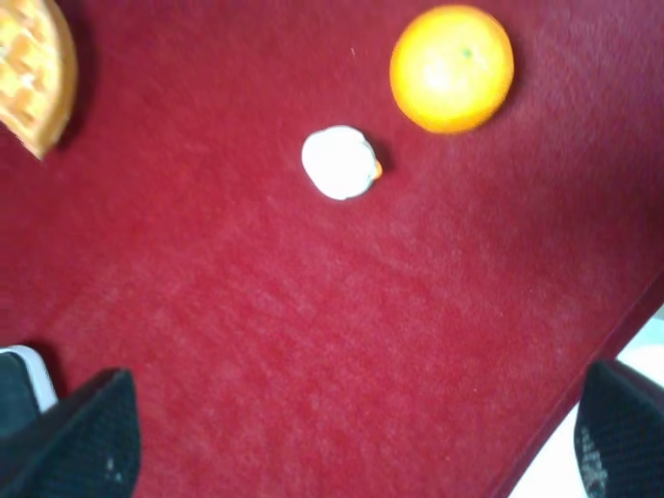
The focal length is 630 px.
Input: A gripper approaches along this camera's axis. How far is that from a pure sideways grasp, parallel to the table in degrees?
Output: 88
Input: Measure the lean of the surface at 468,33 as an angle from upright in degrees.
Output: 83
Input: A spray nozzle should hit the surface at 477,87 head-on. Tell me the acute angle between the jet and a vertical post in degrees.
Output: 24
